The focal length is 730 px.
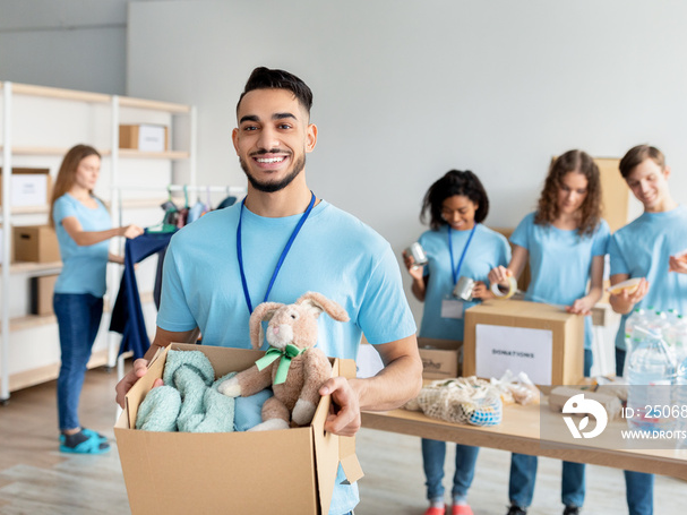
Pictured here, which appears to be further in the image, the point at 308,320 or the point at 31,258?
the point at 31,258

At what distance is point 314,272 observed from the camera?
1.42 m

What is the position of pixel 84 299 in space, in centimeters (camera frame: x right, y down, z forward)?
(-132, 21, 377)

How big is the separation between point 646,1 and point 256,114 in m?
3.75

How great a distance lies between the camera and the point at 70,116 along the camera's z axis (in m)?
4.99

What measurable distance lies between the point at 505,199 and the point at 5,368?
329 centimetres

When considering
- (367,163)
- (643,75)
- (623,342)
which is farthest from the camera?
(367,163)

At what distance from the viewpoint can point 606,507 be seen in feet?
10.8

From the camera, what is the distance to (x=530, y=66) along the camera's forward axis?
4699 mm

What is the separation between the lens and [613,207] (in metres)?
4.41

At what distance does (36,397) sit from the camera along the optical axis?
4.70 metres

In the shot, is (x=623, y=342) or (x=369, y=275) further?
(x=623, y=342)

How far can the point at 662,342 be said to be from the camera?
216 centimetres

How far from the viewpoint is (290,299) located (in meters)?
1.40

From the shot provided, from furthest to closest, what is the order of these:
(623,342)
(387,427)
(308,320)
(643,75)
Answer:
1. (643,75)
2. (623,342)
3. (387,427)
4. (308,320)

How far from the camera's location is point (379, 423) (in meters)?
2.38

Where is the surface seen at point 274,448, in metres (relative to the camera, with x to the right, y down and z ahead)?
(-0.10, 0.29, 1.09)

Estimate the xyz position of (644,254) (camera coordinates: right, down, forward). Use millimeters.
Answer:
(1134, -13, 2725)

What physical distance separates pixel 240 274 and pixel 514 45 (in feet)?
12.6

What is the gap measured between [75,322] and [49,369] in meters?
1.28

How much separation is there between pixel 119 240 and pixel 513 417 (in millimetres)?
3746

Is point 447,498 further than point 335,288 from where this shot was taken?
Yes

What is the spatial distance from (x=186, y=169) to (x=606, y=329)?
341 cm
